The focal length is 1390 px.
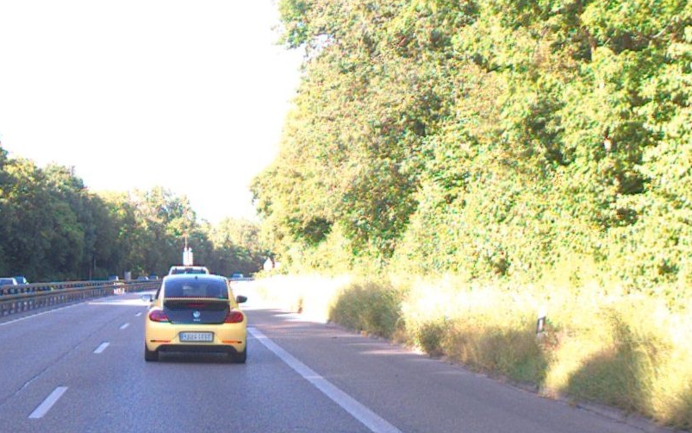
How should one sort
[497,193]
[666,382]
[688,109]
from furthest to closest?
[497,193]
[688,109]
[666,382]

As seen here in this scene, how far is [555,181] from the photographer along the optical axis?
31952 mm

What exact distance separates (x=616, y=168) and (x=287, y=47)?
39.5 meters

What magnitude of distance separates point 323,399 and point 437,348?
33.3 ft

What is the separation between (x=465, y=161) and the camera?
42.4 metres

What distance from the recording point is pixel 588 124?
27.9 meters

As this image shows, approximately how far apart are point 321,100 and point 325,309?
10.1 m

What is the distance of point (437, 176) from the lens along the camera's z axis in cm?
4341

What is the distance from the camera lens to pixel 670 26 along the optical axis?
26.4m

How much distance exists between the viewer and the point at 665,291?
24.4 m

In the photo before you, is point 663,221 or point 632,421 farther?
point 663,221

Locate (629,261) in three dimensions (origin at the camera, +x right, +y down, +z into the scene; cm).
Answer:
(523, 81, 2650)

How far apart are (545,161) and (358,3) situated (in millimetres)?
22375

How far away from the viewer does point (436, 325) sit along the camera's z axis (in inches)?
1076

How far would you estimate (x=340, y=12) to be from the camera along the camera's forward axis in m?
53.0

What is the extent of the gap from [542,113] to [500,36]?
1.89 metres

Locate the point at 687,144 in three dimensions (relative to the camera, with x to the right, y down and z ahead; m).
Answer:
(5.66, -1.14, 24.02)

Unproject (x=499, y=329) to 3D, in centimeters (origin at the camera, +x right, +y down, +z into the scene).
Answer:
(264, 188, 2446)

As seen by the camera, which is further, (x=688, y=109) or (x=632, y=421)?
(x=688, y=109)

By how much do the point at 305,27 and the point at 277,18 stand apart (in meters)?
2.84

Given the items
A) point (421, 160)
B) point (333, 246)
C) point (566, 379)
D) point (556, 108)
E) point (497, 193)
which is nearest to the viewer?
point (566, 379)

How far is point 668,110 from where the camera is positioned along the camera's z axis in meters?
25.8

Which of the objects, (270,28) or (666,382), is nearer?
(666,382)
